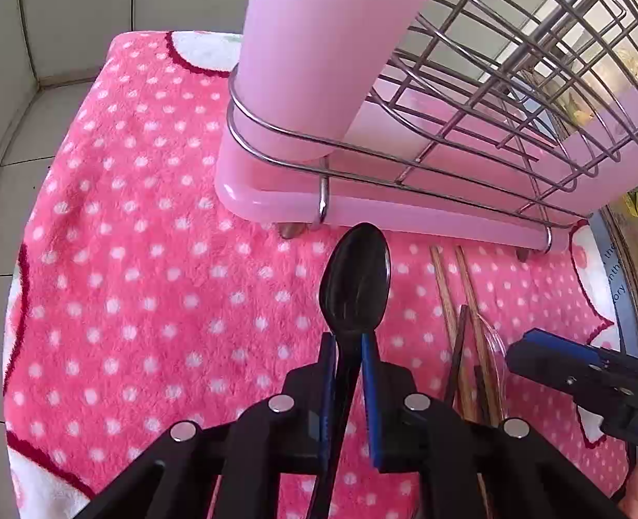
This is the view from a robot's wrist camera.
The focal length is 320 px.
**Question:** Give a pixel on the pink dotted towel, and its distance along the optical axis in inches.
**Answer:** 144,273, 6 inches

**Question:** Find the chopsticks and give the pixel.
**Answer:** 469,296

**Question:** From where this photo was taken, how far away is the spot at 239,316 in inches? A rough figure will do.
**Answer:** 6 inches

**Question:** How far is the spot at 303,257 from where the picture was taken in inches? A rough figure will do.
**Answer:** 7 inches

